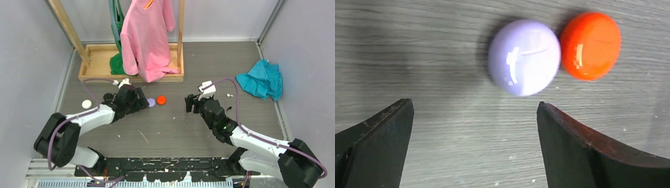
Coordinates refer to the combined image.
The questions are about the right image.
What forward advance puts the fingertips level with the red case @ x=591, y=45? Around 5.2 cm to go.
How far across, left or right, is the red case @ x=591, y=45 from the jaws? Around 7.9 cm to the right.
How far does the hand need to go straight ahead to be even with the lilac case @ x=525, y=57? It's 3.2 cm.
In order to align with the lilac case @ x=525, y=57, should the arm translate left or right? I'd say right.
